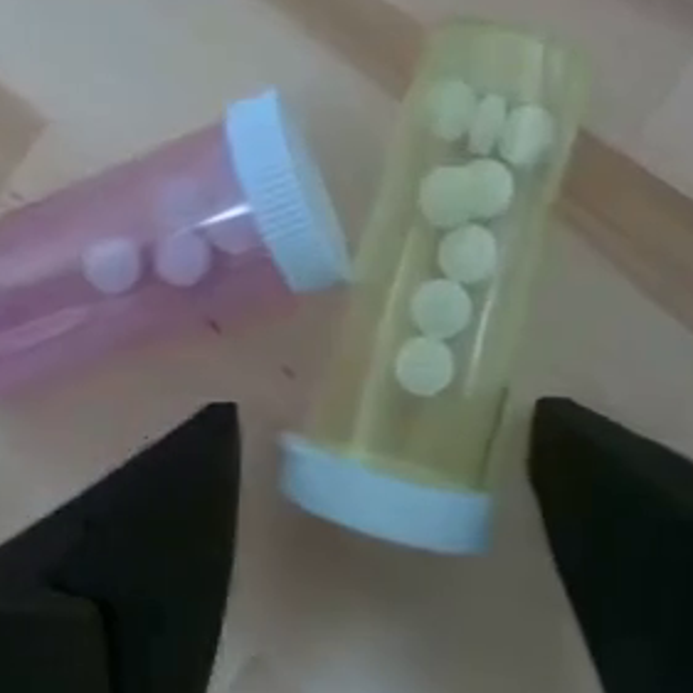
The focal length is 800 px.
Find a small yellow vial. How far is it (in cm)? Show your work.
Position in the image: (521, 77)
Opposite edges: (356, 263), (530, 302)
Span in the image = sqrt((530 - 356)^2 + (302 - 263)^2) = 178 px
Physical span ≈ 2.3 cm
Distance = focal length * physical span / span in the image = 800 * 2.3 / 178 = 10.3 cm
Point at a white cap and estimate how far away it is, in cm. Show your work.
Position in the image: (430, 516)
Opposite edges: (282, 469), (487, 533)
Span in the image = sqrt((487 - 282)^2 + (533 - 469)^2) = 215 px
Physical span ≈ 2.3 cm
Distance = focal length * physical span / span in the image = 800 * 2.3 / 215 = 8.6 cm
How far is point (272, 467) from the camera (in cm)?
11.0
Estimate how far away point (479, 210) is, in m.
0.102
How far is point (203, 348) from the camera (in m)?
0.112
